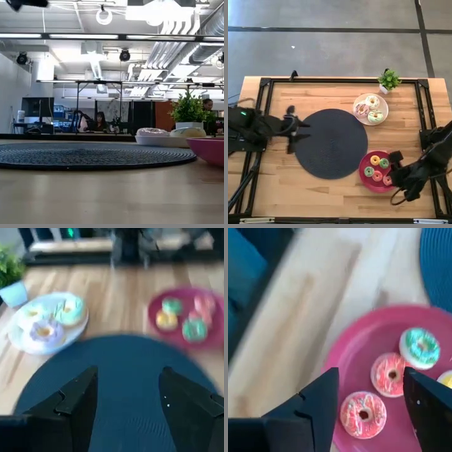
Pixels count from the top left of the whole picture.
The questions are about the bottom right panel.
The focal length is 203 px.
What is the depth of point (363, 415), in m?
0.204
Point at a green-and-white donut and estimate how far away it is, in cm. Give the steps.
Location: (419, 348)
Edge pixels: (403, 332), (435, 362)
Span in the image = √((435 - 403)² + (362 - 332)²) = 44 px
Actual span ≈ 4.7 cm
Depth = focal length × actual span / span in the image = 203 × 4.7 / 44 = 21.7 cm
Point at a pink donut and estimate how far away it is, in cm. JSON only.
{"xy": [363, 411], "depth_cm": 20.4}
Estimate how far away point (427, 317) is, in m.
0.236
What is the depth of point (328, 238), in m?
0.276
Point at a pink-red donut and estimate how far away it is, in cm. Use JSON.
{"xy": [388, 374], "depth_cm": 21.2}
